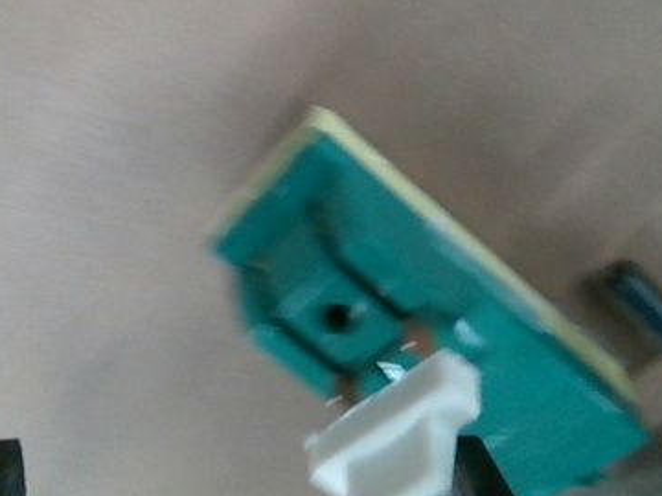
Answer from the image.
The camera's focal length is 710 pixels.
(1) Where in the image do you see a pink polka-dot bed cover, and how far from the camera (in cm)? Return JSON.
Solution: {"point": null, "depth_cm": null}
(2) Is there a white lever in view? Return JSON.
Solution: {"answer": true}
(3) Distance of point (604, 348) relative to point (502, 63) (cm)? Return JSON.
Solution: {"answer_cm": 9.1}
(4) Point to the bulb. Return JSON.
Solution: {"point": null}
